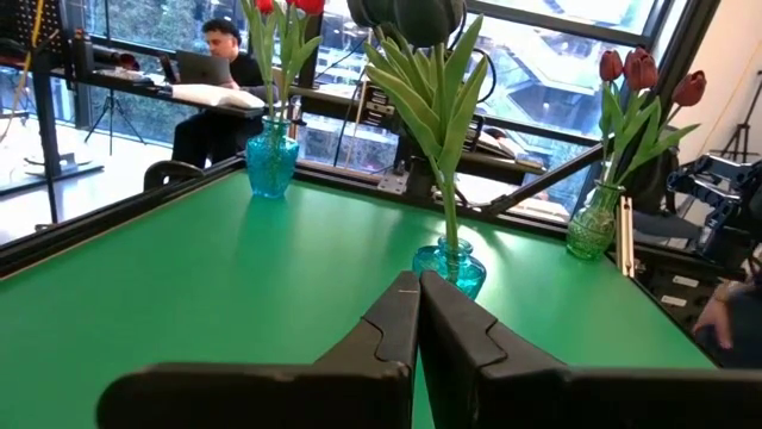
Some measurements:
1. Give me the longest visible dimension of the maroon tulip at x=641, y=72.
0.057 m
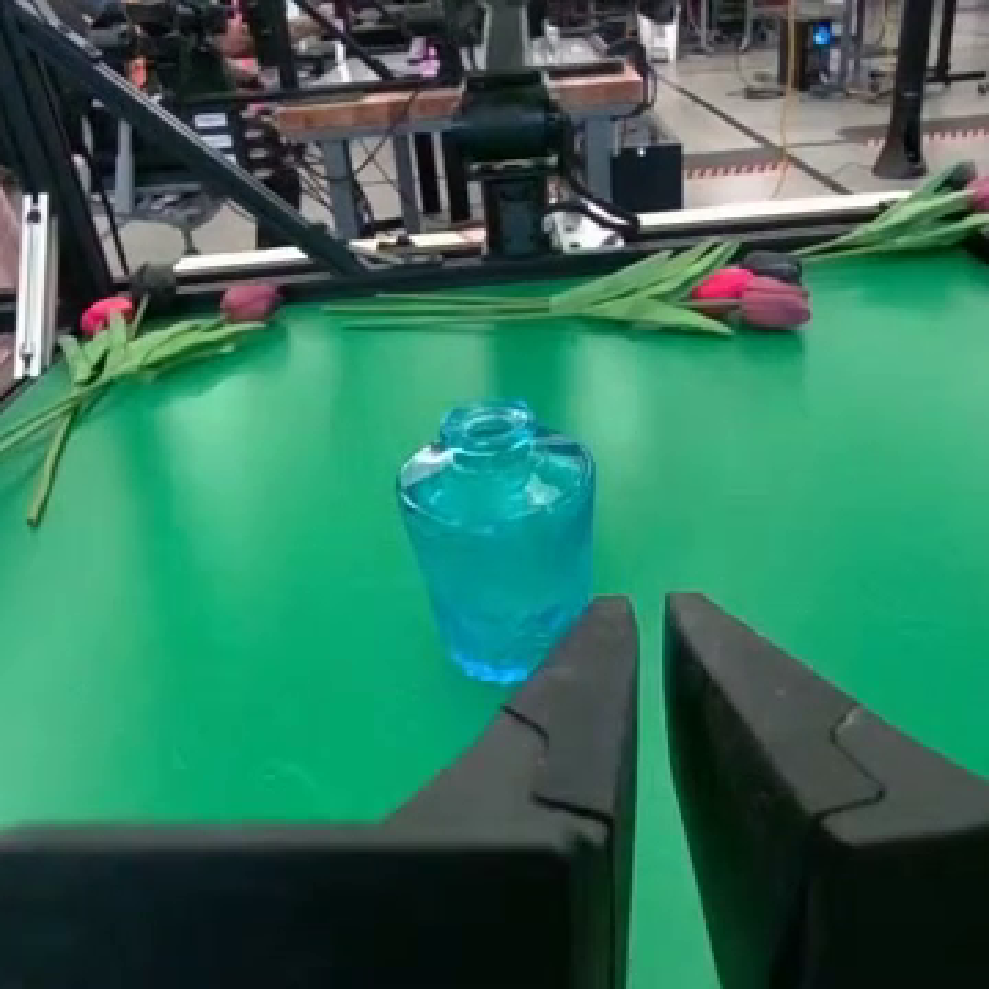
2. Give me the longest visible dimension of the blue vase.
0.103 m
